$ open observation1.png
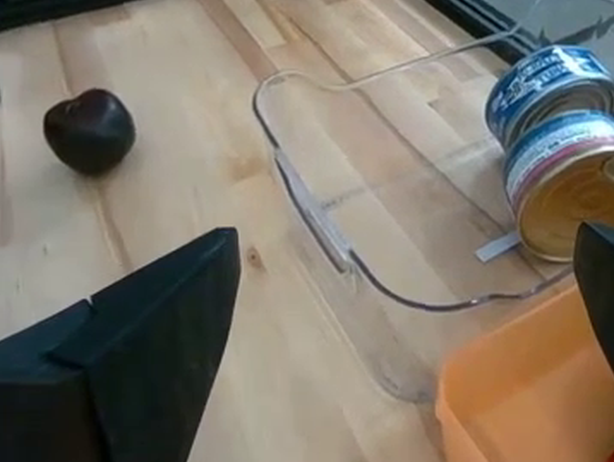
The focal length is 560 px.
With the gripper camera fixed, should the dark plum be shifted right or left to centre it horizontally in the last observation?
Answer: right
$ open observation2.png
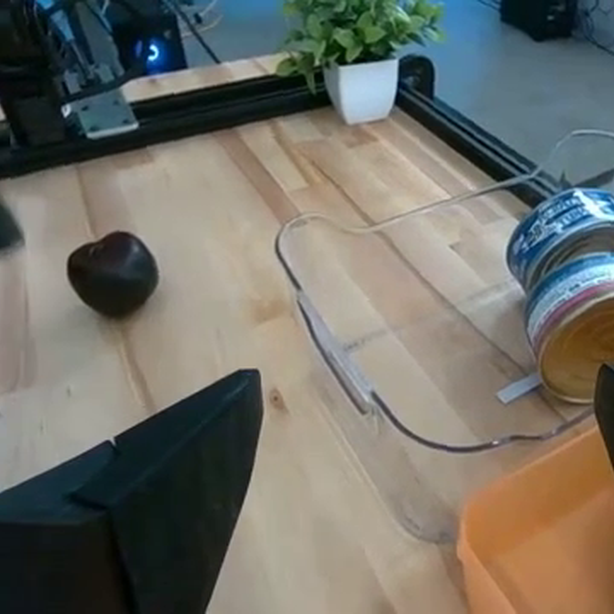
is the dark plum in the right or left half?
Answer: left
